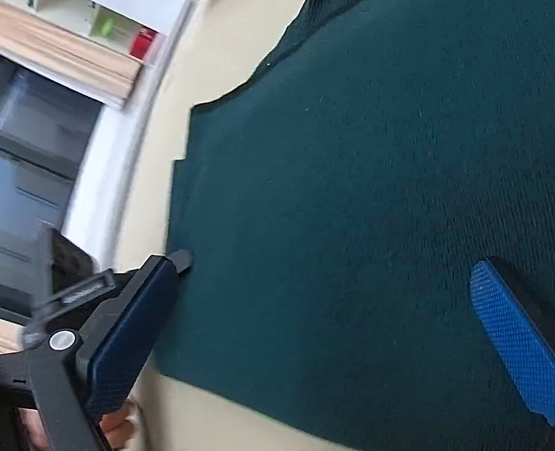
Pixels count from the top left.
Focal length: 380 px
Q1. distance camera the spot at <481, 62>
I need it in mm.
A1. 113 mm.

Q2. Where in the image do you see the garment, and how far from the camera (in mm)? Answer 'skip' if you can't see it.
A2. <518, 68>, 100 mm

